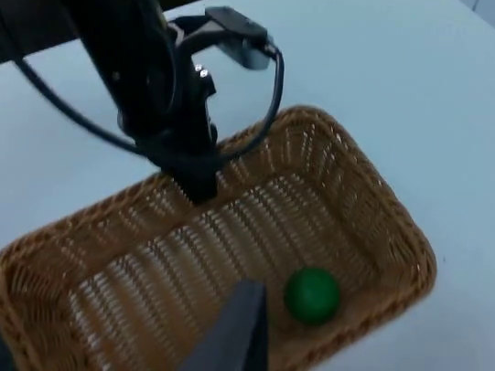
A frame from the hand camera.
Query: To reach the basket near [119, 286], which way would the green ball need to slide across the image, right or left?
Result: Left.
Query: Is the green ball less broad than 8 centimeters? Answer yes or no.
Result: Yes.
